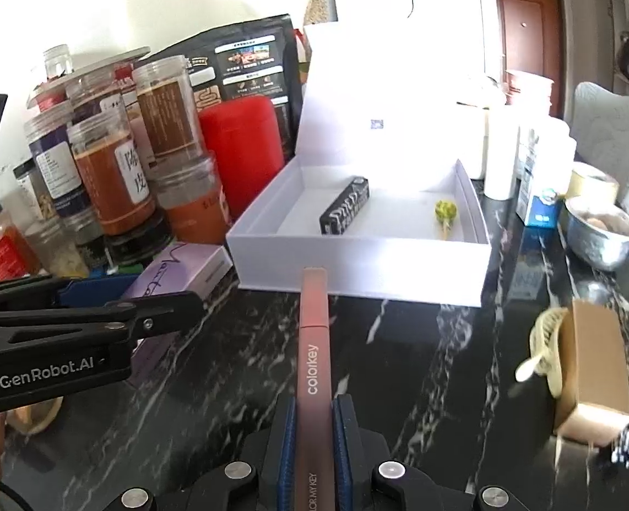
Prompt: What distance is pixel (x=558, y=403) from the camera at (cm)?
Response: 16.6 cm

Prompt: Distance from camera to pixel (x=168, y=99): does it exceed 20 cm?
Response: yes

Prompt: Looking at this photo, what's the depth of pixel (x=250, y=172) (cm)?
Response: 39.3 cm

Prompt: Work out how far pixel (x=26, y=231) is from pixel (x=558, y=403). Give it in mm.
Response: 540 mm

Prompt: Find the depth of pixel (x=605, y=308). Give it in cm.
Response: 18.8 cm

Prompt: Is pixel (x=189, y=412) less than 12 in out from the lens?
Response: yes

